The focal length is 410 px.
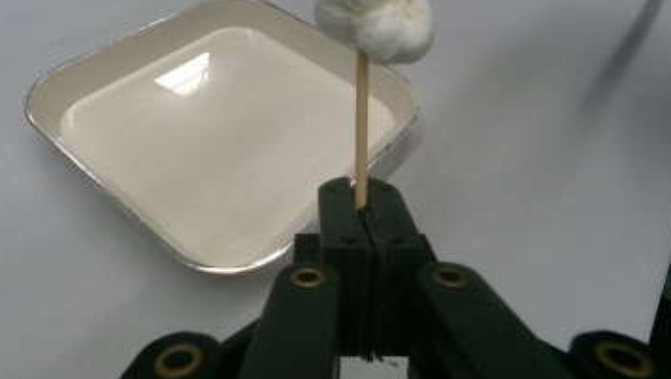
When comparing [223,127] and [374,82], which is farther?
[374,82]

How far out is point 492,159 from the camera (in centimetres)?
22.2

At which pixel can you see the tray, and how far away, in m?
[74,95], 0.201 m

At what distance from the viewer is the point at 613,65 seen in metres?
0.295

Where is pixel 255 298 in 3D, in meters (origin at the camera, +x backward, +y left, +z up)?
(-0.158, 0.031, -0.043)

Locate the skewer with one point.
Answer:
(360,121)

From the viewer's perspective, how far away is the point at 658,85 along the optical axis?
0.935 feet

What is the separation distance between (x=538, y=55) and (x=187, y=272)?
269 millimetres

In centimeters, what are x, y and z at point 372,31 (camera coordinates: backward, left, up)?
(-8.7, -0.8, 3.4)

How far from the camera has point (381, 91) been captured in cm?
23.2

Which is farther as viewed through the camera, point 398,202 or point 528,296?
point 528,296

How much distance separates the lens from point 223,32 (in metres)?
0.255

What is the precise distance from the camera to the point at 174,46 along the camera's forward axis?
236 millimetres

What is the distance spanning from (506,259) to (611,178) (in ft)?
0.297

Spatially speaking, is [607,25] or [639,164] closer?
[639,164]

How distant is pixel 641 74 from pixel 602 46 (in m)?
0.035

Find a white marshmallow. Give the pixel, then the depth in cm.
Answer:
(376, 8), 8.7 cm

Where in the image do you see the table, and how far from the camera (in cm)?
(524, 104), 25.5 cm

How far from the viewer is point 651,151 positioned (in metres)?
0.243

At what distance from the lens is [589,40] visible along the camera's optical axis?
31.1 centimetres

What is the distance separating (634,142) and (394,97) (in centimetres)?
14.4
